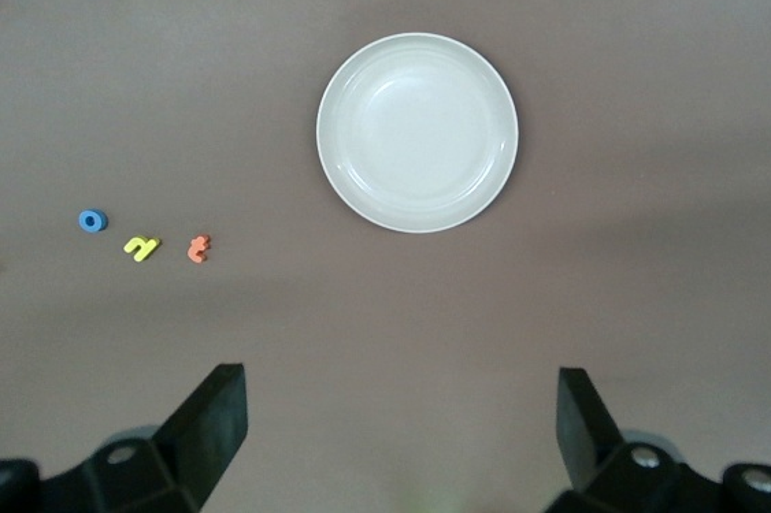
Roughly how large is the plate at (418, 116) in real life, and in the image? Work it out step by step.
Real size ≈ 19.7 cm
Edge pixels: (317, 132), (516, 132)
Size in the image = 516 − 317 = 199 px
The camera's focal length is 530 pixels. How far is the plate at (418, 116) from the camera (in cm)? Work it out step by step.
Distance from the camera = focal length × real size ÷ size in the image = 530 × 19.7 ÷ 199 = 52.5 cm
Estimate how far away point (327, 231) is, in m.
0.57
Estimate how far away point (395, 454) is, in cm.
63.6
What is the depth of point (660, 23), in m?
0.51
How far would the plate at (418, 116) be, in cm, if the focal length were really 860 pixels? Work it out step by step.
Distance from the camera = focal length × real size ÷ size in the image = 860 × 19.7 ÷ 199 = 85.1 cm
